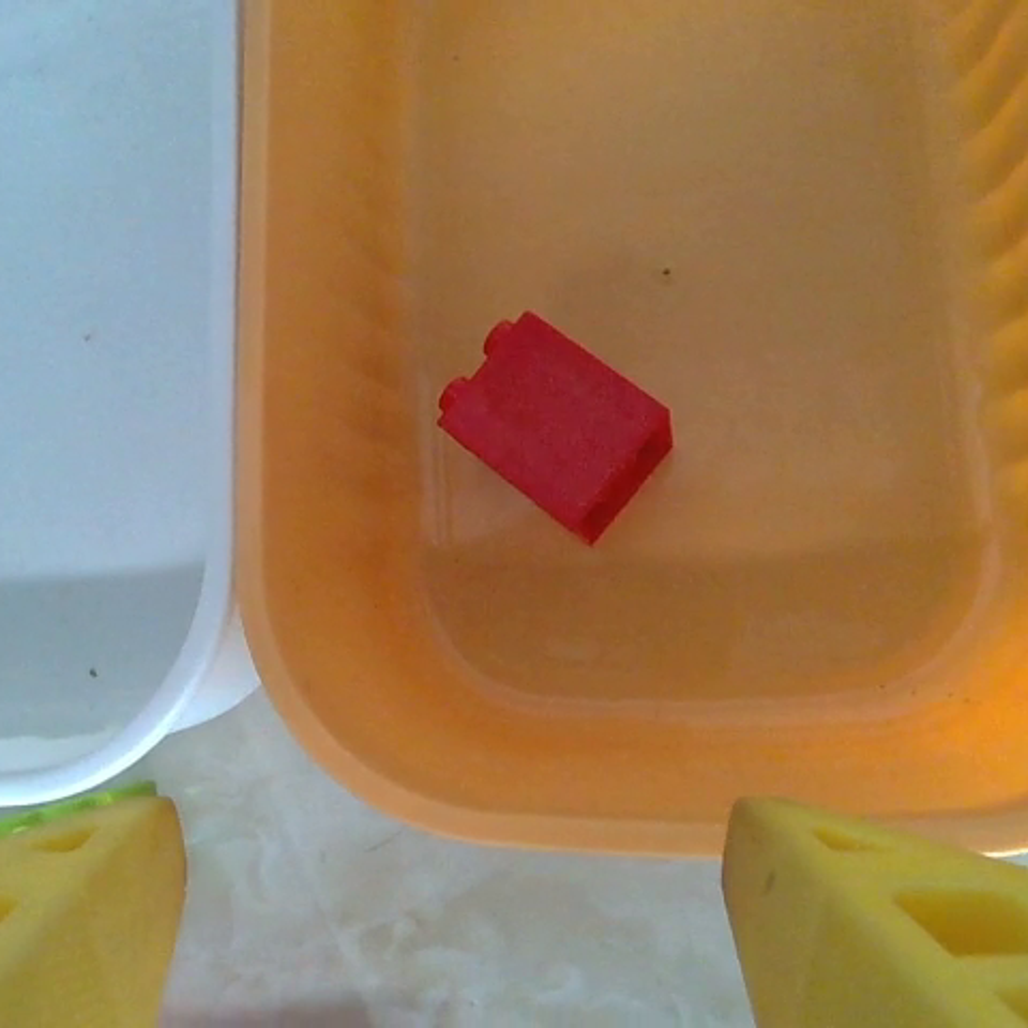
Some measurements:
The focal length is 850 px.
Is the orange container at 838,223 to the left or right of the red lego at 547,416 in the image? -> right
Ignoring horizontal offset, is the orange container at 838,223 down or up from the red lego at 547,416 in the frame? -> up
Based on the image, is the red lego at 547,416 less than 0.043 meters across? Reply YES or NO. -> YES
